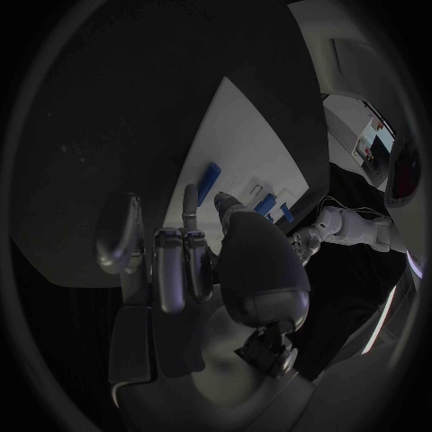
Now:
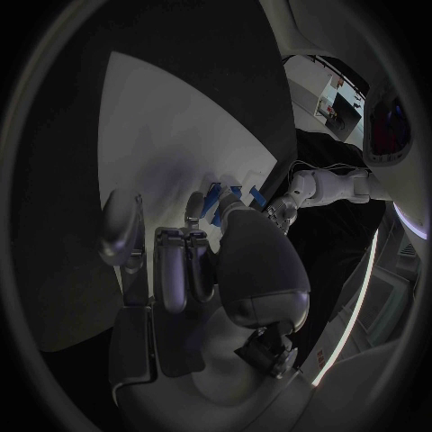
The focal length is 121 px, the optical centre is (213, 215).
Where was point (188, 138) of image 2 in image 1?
[246, 143]
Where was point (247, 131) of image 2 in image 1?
[288, 153]
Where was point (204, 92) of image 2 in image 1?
[264, 114]
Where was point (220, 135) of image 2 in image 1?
[268, 149]
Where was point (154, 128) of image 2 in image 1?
[227, 128]
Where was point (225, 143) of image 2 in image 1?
[270, 157]
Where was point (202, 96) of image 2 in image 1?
[262, 117]
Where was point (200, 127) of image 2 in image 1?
[256, 138]
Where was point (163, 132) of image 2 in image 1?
[232, 133]
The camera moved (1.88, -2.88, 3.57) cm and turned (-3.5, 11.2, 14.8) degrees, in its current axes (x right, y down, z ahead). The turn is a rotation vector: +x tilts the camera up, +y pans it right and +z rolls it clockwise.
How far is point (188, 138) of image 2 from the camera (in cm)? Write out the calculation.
In image 1: (246, 143)
Lens distortion: too large to triangulate
Depth ≈ 10.9 cm
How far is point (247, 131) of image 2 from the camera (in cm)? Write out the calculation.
In image 1: (288, 153)
Lens distortion: too large to triangulate
Depth ≈ 16.5 cm
